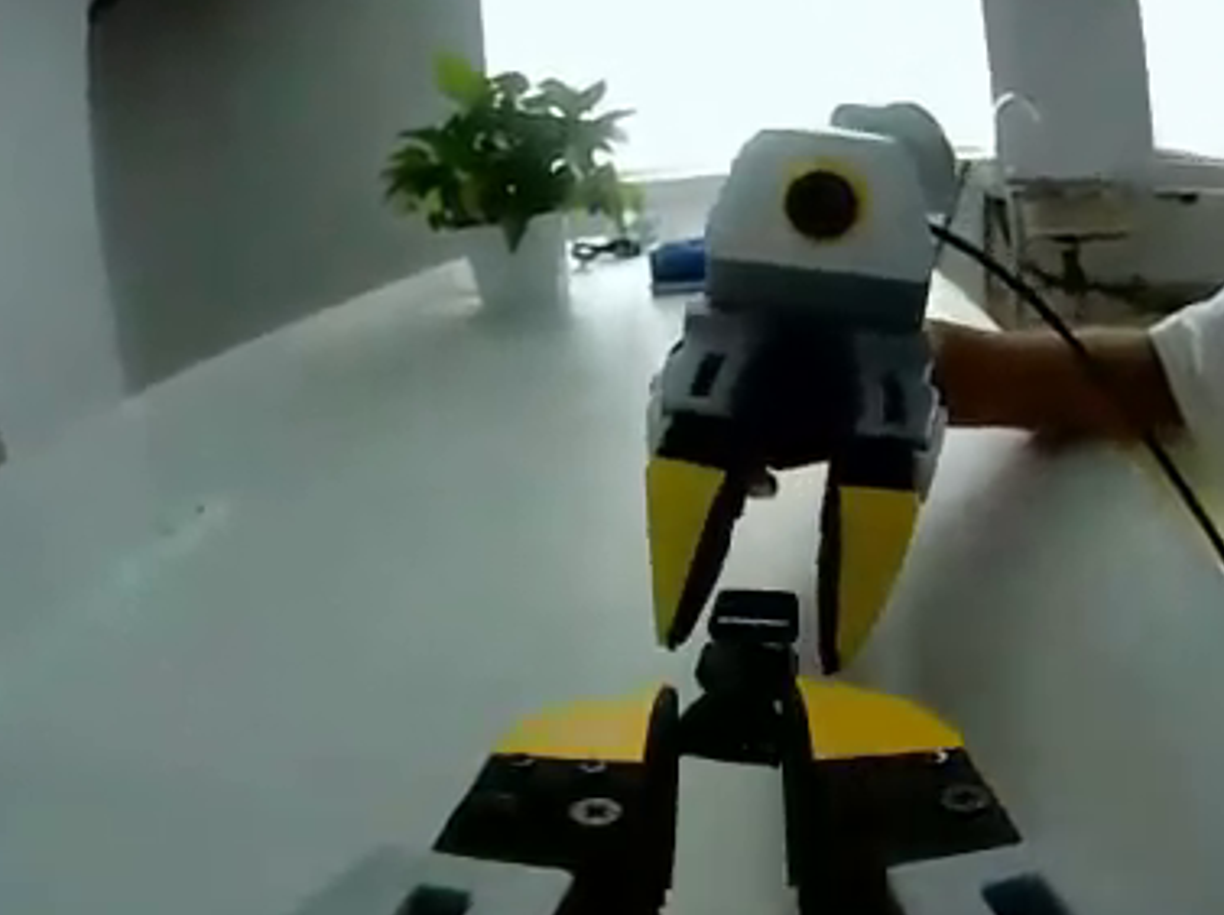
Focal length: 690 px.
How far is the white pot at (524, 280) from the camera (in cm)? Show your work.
Real size ≈ 13.6 cm
Opposite edges: (473, 271), (567, 262)
Apparent size = sqrt((567 - 473)^2 + (271 - 262)^2) = 94 px
Distance = focal length * real size / apparent size = 690 * 13.6 / 94 = 99.8 cm
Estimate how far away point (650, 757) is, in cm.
8.2
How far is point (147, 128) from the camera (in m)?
2.430
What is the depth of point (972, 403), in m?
0.341
